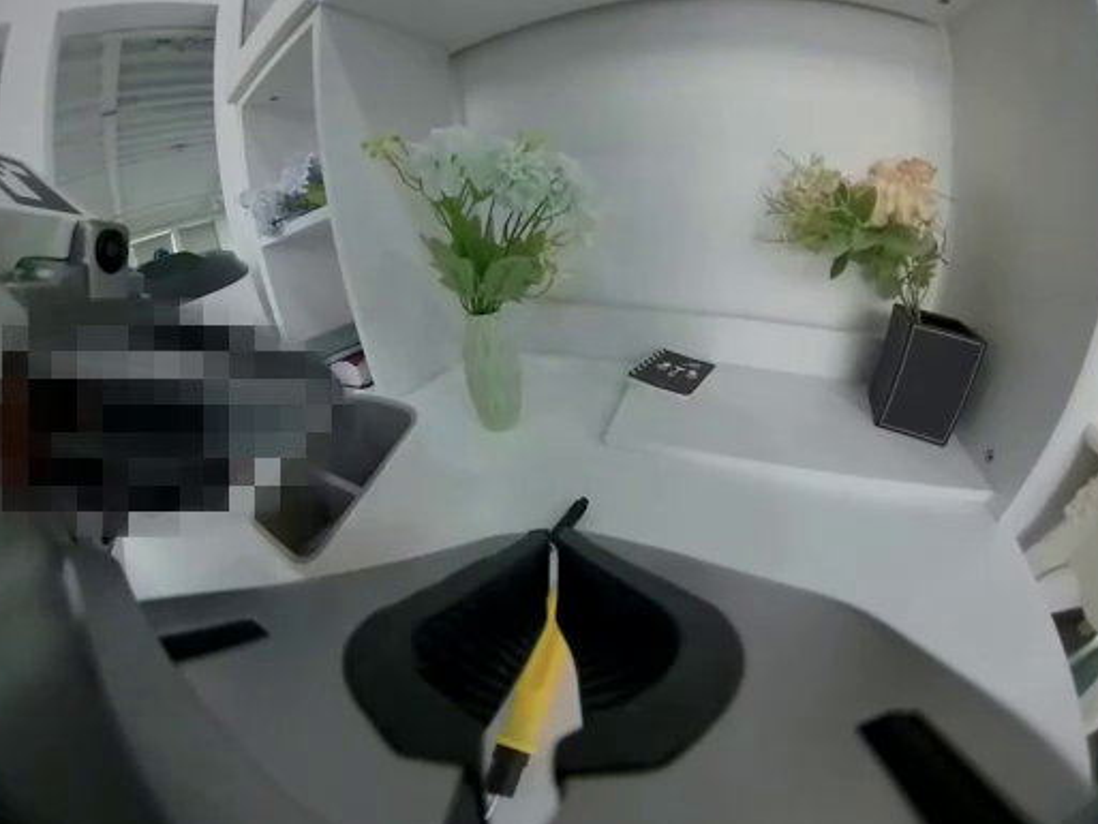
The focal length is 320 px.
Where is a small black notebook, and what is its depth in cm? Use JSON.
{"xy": [677, 371], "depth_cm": 39.0}
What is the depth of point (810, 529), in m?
0.20
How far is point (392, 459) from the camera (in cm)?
18.8
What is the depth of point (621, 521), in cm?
23.0
